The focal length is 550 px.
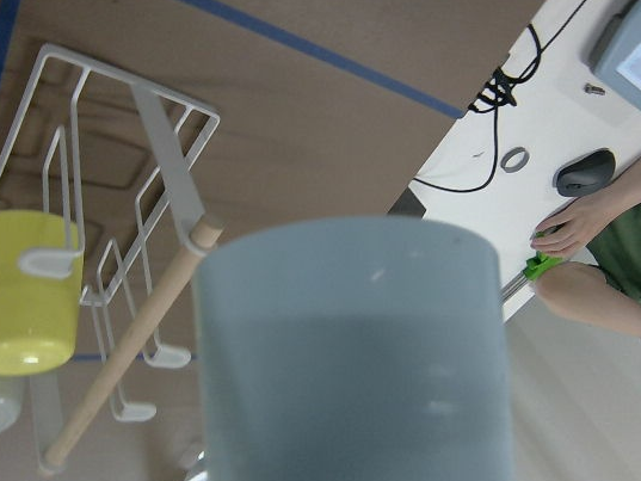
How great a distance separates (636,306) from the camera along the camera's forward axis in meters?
1.05

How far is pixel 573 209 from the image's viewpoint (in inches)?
38.86

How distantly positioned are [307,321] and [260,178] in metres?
0.40

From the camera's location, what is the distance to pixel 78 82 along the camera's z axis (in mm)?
375

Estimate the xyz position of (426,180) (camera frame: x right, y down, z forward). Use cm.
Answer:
(14.8, -8.3, 77.7)

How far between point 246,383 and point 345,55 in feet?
1.24

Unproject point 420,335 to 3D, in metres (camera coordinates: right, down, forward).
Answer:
(0.021, 0.020, 0.117)

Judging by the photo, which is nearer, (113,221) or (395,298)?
(395,298)

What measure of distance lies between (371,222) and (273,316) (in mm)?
29

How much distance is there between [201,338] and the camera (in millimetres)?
138

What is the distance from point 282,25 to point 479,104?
338 millimetres

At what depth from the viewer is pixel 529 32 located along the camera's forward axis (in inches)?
24.86

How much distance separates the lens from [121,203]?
18.31 inches

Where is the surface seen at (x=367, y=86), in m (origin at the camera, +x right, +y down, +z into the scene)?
(0.040, -0.133, 0.481)

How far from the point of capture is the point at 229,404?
124mm

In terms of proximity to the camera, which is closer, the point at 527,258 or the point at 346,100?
the point at 346,100

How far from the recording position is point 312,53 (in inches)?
17.14

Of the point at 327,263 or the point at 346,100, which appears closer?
the point at 327,263

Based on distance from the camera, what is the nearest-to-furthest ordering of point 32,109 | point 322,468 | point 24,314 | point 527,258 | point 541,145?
point 322,468 → point 24,314 → point 32,109 → point 541,145 → point 527,258

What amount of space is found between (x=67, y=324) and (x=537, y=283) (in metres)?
1.00

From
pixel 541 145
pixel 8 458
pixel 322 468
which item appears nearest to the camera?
pixel 322 468

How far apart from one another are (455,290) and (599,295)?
107.0 cm

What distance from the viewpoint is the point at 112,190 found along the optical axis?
45.3 cm
